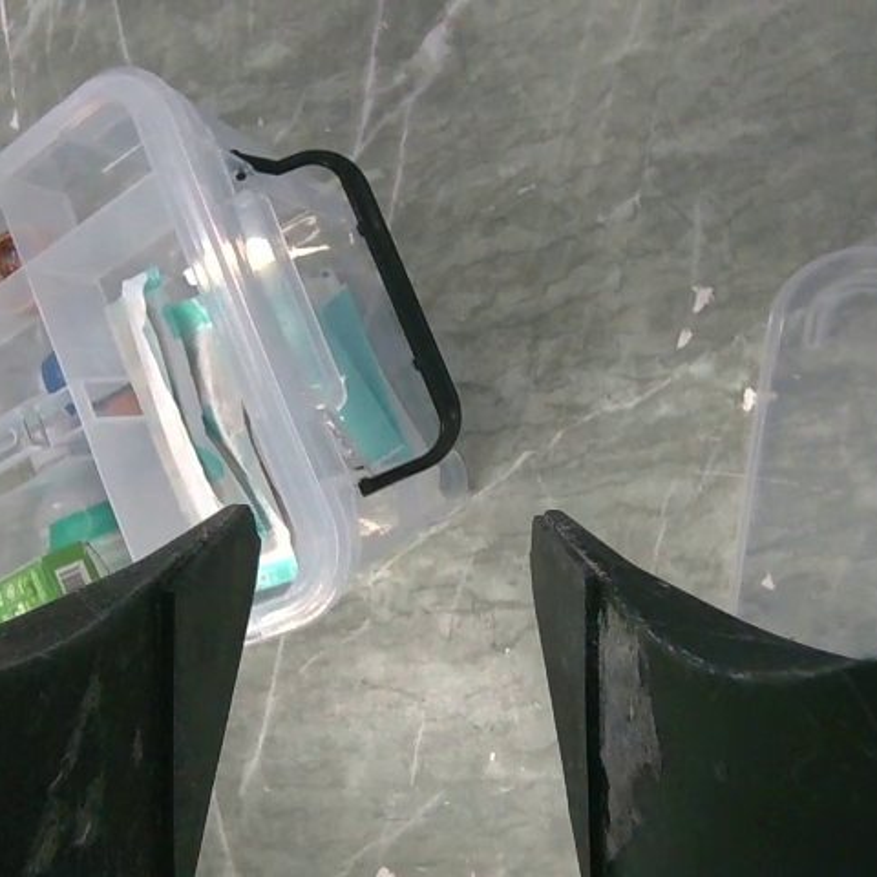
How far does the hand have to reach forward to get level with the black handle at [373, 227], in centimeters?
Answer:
11.6 centimeters
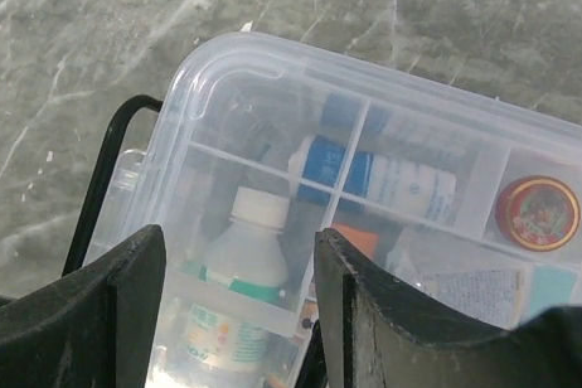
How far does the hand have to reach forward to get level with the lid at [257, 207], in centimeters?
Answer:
1.4 centimeters
